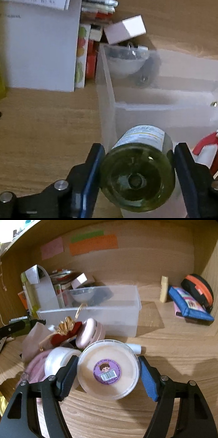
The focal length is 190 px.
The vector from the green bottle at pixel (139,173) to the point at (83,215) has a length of 4 centimeters.
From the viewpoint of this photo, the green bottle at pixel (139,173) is 10 centimeters away.
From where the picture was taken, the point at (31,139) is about 23 centimeters away.
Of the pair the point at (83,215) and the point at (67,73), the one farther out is the point at (67,73).
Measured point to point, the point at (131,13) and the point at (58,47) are 19 centimeters apart.
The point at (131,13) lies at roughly 37 centimeters from the camera.
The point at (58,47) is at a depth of 28 centimeters.
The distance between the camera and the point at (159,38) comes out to 41 centimeters.
